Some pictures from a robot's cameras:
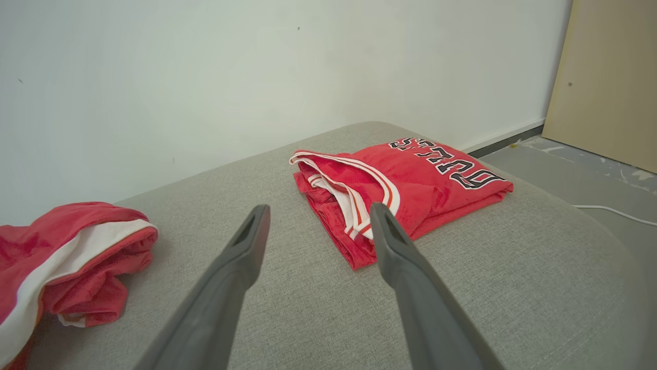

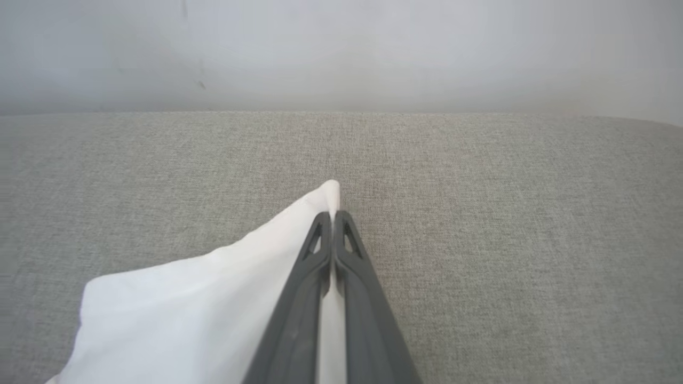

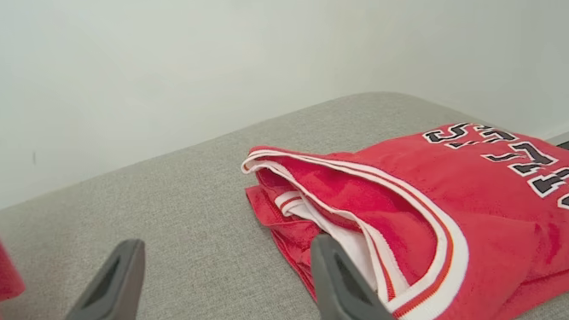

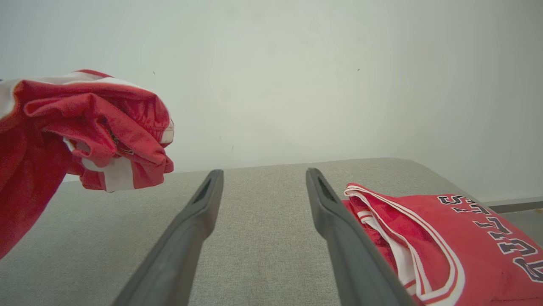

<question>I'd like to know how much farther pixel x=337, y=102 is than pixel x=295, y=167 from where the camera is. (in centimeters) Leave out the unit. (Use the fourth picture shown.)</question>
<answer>10.8</answer>
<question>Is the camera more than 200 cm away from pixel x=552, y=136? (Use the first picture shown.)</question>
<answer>No.</answer>
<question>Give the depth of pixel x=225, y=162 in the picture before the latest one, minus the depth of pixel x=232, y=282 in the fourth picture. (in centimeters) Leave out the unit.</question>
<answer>17.7</answer>
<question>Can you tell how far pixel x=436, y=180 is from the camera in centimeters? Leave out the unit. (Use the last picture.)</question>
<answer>39.8</answer>
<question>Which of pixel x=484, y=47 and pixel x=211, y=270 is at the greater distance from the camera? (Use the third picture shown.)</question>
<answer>pixel x=484, y=47</answer>
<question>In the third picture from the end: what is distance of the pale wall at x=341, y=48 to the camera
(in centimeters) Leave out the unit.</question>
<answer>25.6</answer>
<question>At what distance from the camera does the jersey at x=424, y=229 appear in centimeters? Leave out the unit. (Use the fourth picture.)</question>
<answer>23.8</answer>
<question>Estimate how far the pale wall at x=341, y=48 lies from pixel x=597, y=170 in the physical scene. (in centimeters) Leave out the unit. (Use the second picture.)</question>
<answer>23.1</answer>
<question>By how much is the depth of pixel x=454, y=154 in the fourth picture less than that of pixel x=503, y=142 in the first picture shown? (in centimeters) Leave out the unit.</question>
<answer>26.5</answer>
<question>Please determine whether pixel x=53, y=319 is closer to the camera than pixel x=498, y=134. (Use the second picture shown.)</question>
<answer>Yes.</answer>
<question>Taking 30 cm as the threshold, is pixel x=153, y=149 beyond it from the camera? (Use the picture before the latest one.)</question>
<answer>Yes.</answer>
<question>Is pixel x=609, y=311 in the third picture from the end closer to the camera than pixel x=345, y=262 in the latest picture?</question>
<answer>No.</answer>
